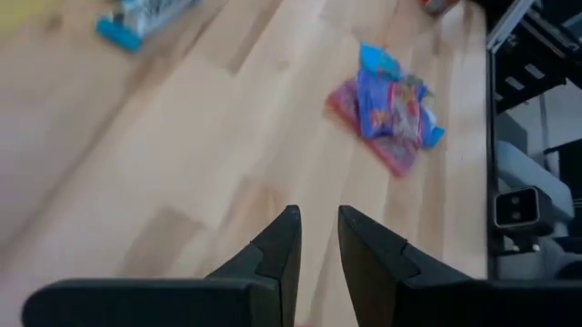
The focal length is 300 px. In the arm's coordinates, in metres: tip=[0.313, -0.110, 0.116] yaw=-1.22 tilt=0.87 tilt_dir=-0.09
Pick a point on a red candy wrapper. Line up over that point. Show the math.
Red candy wrapper: pixel (395, 150)
Where the gripper would land: (232, 254)
Offset right in the picture ~ 0.161 m
Offset up in the picture ~ 0.113 m
Picture right, in the arm's axes = (cos(yaw), sin(yaw)) = (cos(-1.22), sin(-1.22)) = (0.344, -0.939)
Picture up, in the arm's axes = (-sin(yaw), cos(yaw)) = (0.939, 0.344)
Move = offset right * picture right + offset up * picture up = 0.161 * (0.344, -0.939) + 0.113 * (0.939, 0.344) = (0.161, -0.112) m
New position = tip + move = (0.313, -0.110) + (0.161, -0.112) = (0.474, -0.222) m
Length of the move = sqrt(0.161**2 + (-0.112)**2) = 0.196 m
Already lined up (within 0.02 m)? 0.196 >= 0.02, so no
